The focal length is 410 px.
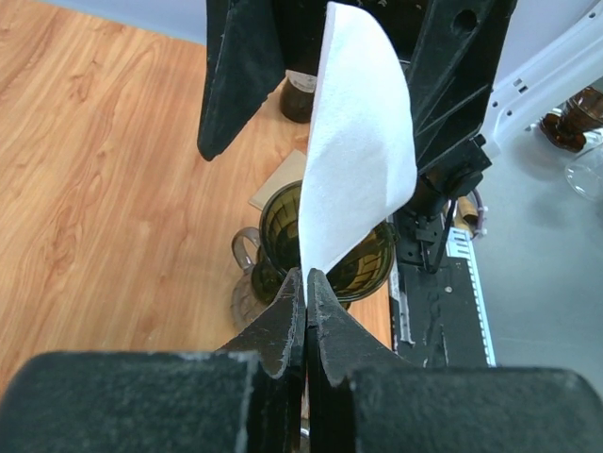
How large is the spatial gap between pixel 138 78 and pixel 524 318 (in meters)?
0.621

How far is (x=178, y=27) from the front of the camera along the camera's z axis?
26.97 inches

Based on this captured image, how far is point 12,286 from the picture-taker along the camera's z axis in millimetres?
393

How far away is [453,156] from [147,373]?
1.540ft

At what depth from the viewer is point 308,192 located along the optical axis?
0.448 feet

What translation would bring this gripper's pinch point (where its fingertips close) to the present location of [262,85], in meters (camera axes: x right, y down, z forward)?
(-0.021, -0.088, 0.051)

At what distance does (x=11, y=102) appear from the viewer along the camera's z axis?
1.659 ft

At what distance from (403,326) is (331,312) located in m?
0.401

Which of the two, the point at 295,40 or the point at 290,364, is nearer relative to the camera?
the point at 290,364

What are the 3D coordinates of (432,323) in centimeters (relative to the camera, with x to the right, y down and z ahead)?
(15.7, 11.6, 48.3)

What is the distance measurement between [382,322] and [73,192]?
1.253ft

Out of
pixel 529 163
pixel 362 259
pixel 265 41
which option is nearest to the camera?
pixel 265 41

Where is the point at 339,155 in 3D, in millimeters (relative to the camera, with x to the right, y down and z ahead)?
(13, -24, 138)

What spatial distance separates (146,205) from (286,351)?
1.441ft

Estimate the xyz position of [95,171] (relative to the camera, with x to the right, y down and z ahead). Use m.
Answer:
(-0.243, -0.065, 0.484)

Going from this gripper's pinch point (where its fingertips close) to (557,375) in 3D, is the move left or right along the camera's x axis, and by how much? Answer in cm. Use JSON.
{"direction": "right", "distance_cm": 1.9}

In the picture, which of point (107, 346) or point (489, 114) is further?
point (489, 114)

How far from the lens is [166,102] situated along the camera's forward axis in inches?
22.50

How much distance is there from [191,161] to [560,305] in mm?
534

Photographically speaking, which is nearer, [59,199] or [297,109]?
[59,199]

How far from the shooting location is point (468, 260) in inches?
21.68

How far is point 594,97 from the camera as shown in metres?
0.722

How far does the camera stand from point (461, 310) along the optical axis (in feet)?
1.643

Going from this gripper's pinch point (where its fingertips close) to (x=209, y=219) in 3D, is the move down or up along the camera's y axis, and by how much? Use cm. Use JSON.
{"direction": "up", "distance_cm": 2.7}

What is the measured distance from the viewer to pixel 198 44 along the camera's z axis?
0.655m

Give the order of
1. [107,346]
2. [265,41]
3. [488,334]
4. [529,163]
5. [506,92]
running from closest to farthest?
[265,41] < [107,346] < [506,92] < [488,334] < [529,163]

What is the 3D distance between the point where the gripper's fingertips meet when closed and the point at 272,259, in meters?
0.138
